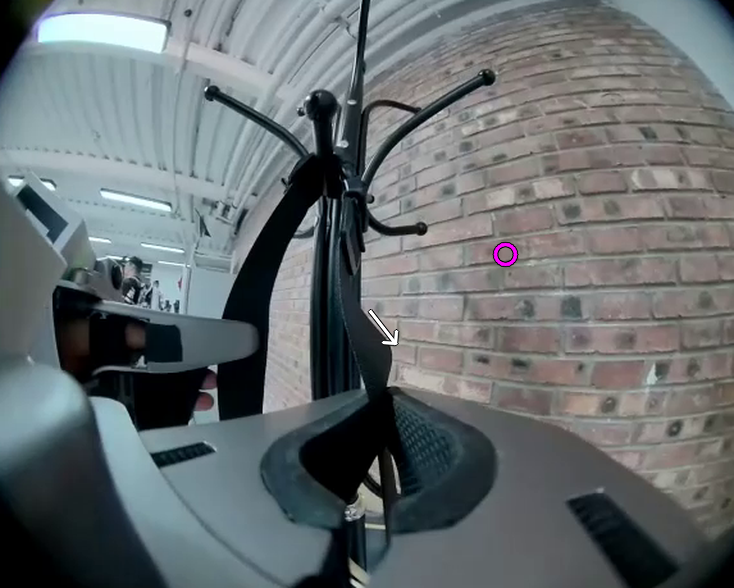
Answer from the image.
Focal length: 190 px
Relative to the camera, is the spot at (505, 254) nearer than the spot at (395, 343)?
yes
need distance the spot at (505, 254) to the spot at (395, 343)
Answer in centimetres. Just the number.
33
